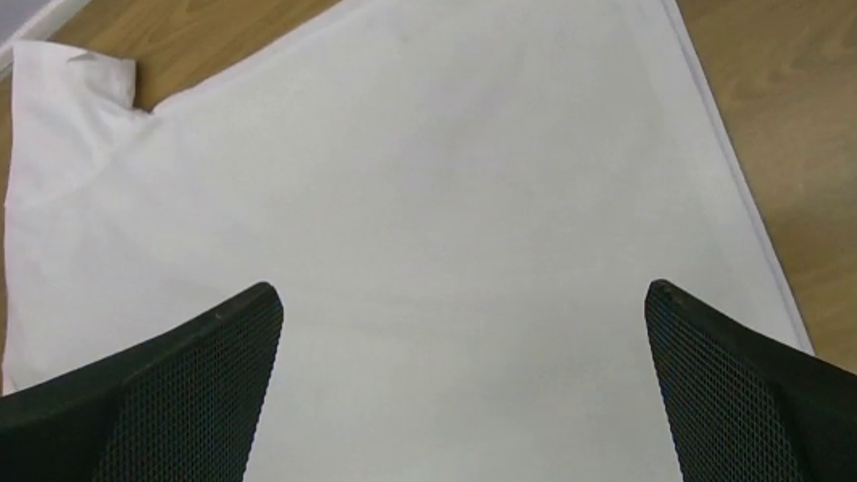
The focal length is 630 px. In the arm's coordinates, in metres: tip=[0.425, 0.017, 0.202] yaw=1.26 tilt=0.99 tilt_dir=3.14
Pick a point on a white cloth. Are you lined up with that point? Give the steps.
White cloth: at (464, 168)
Where the gripper would land if lowered straight down: (629, 266)
Error right in the image ≈ -0.091 m
Error up in the image ≈ 0.054 m
Image right, in the arm's axes = (cos(yaw), sin(yaw)) = (cos(1.26), sin(1.26)) = (0.306, 0.952)
Image up, in the arm's axes = (-sin(yaw), cos(yaw)) = (-0.952, 0.306)
Move = error right × image right + error up × image up = -0.091 × (0.306, 0.952) + 0.054 × (-0.952, 0.306) = (-0.079, -0.070) m
Goal = tip + move = (0.425, 0.017) + (-0.079, -0.070) = (0.346, -0.053) m
Distance to move = √((-0.079)² + (-0.070)²) = 0.106 m
Lined up (within 0.02 m)? 0.106 ≥ 0.02, so no
